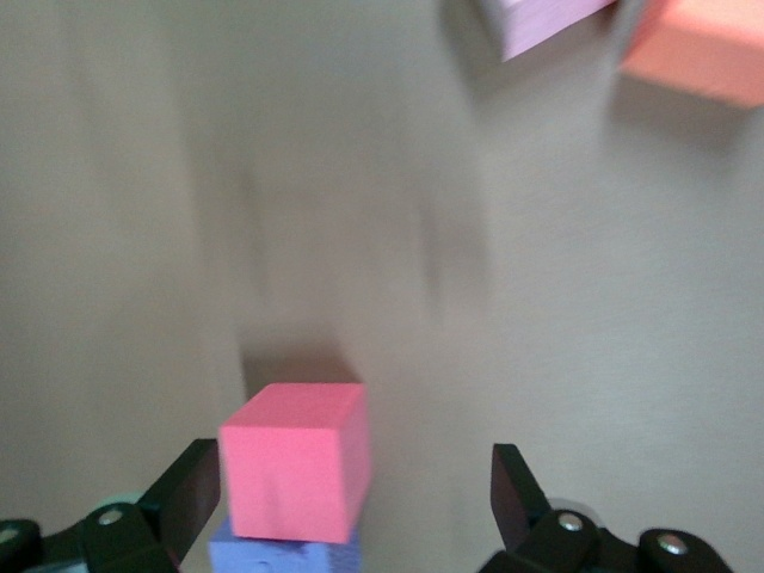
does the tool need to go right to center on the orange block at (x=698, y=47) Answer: yes
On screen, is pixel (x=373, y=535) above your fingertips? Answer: No.
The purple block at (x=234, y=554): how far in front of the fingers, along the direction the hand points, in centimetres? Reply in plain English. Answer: 6.2 centimeters more.
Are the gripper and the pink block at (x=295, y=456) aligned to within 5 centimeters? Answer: yes
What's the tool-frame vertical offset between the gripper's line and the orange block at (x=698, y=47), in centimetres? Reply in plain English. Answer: It's 15.4 centimeters up.
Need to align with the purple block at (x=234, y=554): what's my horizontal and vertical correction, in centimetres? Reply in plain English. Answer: Roughly 6.6 centimeters left and 7.7 centimeters down.
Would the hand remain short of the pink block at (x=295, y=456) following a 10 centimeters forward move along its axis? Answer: no
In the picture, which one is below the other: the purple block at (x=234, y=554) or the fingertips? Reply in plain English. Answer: In the picture, the purple block at (x=234, y=554) is below the fingertips.
